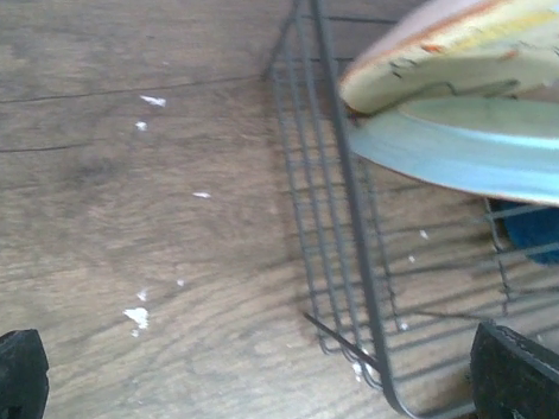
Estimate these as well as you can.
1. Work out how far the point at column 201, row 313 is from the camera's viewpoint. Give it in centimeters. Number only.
30.0
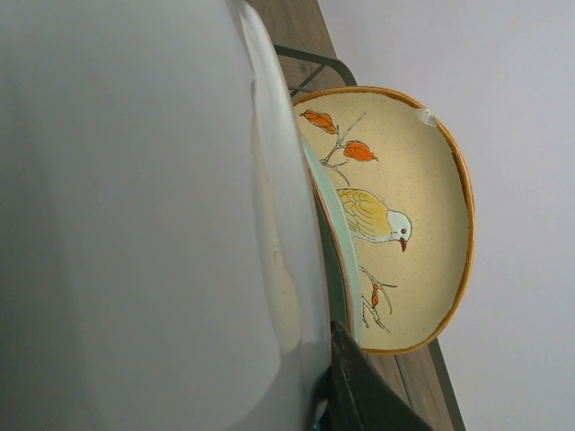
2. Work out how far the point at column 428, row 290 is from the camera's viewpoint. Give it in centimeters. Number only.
22.8
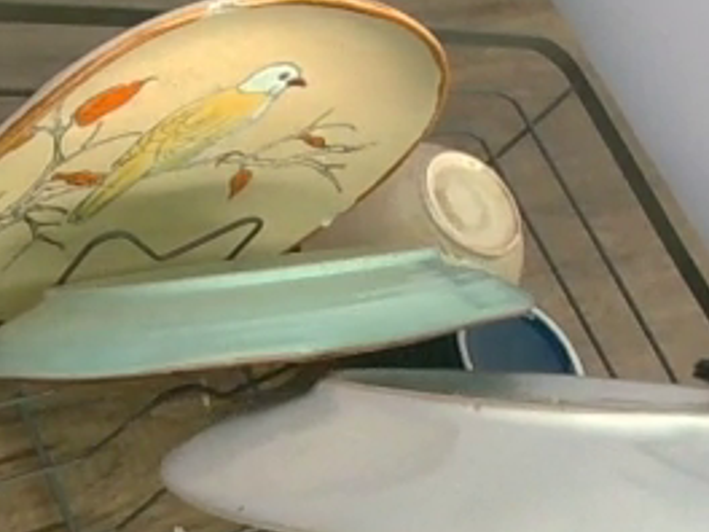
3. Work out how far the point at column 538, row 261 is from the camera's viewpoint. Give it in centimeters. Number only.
67.2
